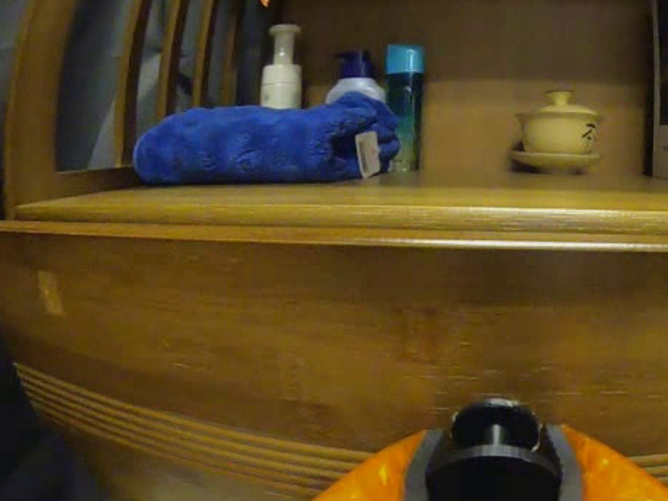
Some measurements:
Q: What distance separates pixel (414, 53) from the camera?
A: 0.472m.
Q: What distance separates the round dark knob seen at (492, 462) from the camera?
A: 0.100m.
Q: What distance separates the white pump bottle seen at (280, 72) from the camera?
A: 0.535m.
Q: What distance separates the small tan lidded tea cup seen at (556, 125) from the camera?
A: 0.397m.
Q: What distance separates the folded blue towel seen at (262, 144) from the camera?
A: 0.325m.
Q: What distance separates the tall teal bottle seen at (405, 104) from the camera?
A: 0.492m.
